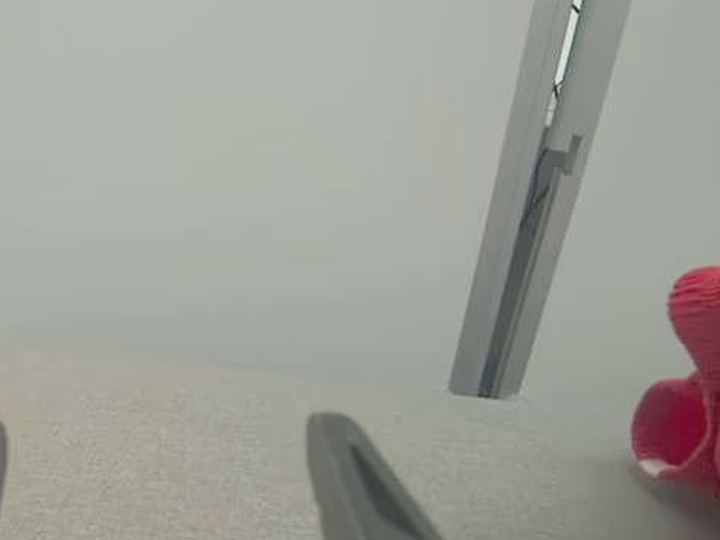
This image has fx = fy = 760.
Depth-wise, the surface at (131, 329) exceeds the surface at (48, 468) by 44.4 centimetres.
The estimated depth of the surface at (491, 304) from the camera is 79.5 centimetres.
The image puts the surface at (491, 172) at a depth of 75.3 centimetres.
The segment joining the surface at (238, 318) and the surface at (487, 108) has a length of 30.2 centimetres.
